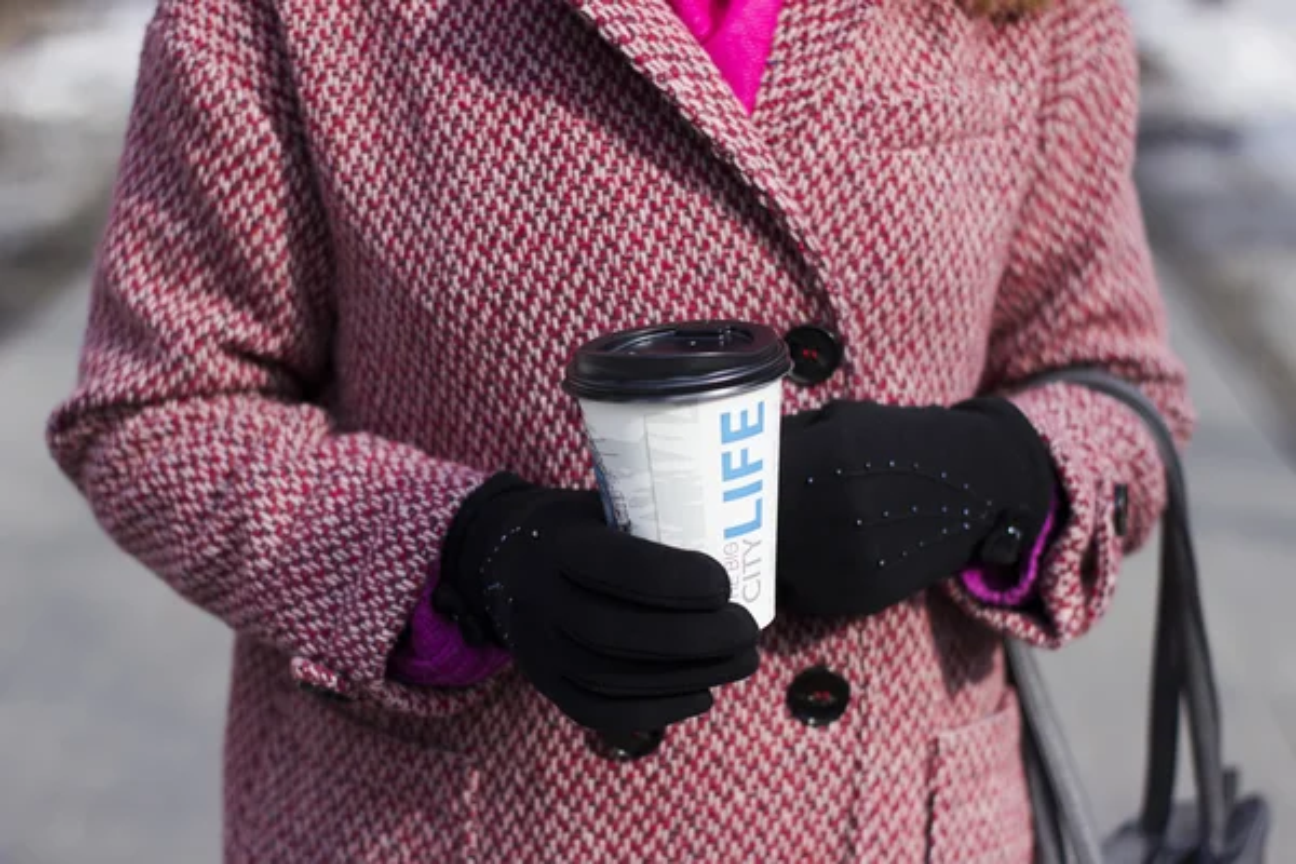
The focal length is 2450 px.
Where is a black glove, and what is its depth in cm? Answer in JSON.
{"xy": [592, 608], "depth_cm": 97.3}
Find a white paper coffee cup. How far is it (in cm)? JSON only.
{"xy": [692, 441], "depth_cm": 93.0}
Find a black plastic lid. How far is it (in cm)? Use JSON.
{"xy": [677, 361], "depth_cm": 92.0}
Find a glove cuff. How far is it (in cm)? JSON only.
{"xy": [471, 558], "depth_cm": 105.3}
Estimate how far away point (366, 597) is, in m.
1.082
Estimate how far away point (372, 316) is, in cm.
112.8
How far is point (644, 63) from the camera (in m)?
1.057
